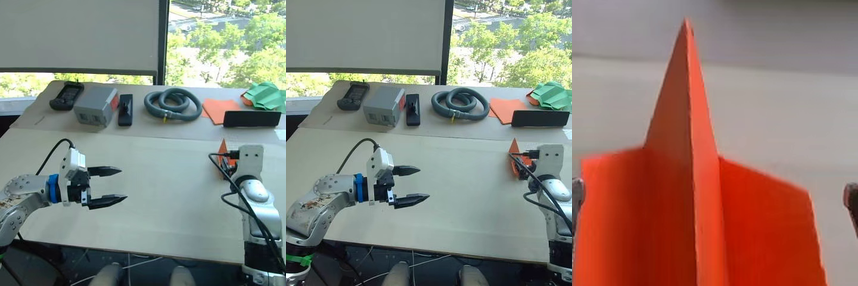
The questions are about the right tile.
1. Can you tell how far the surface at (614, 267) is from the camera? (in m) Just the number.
0.134
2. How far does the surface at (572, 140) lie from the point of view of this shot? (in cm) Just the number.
16.8
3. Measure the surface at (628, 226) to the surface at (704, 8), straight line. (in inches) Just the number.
5.3
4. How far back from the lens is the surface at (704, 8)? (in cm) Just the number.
24.0
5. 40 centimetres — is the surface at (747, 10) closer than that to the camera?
yes
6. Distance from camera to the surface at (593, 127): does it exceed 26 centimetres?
no
